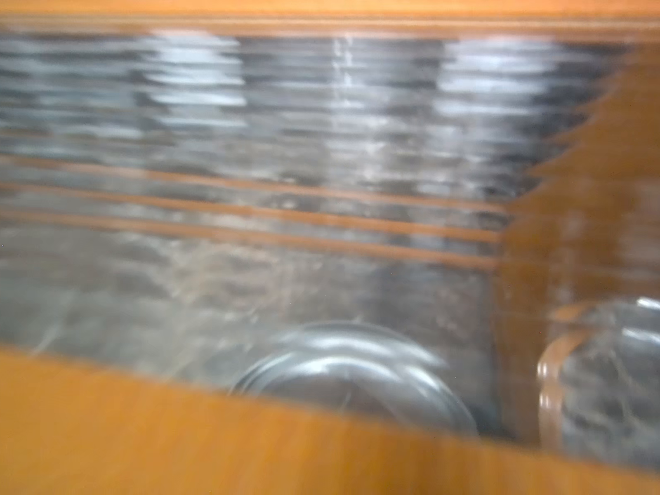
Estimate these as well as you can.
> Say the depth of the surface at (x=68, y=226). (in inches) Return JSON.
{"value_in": 10.3}
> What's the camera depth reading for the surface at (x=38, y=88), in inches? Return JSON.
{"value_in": 14.5}
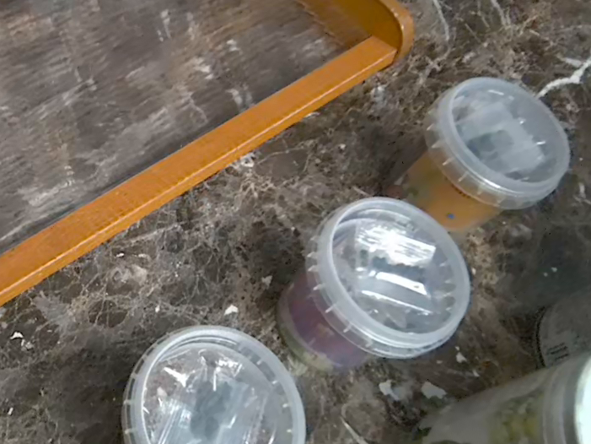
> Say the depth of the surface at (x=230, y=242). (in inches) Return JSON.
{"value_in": 13.0}
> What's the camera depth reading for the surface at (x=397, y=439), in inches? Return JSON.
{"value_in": 12.4}
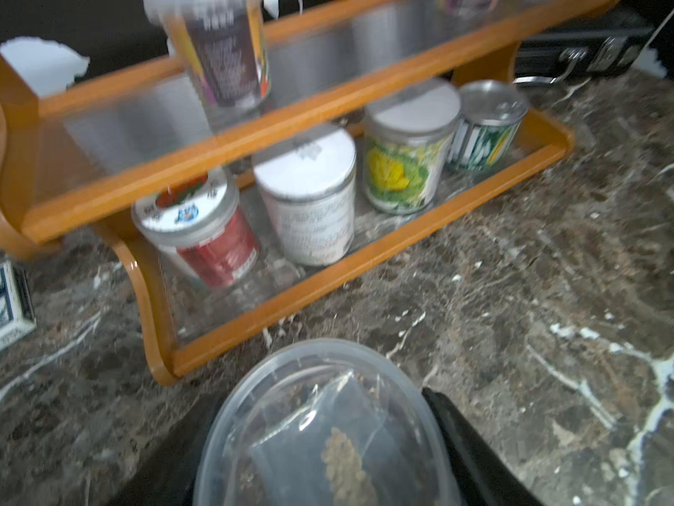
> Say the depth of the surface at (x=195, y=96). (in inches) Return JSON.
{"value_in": 8.1}
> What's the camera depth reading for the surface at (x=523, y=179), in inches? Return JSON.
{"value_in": 13.8}
